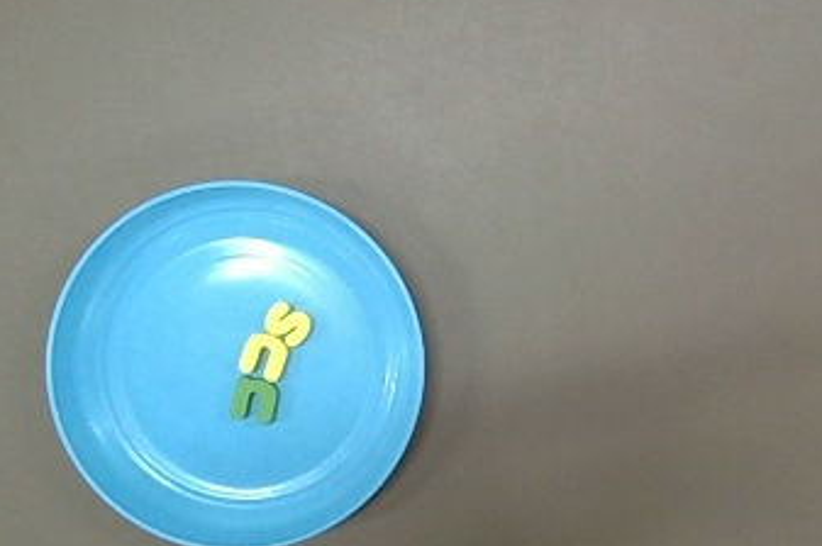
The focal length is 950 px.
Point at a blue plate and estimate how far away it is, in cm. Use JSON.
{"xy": [237, 344], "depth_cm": 51.5}
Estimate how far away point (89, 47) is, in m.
0.52
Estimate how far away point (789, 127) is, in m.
0.54
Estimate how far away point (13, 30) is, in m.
0.51
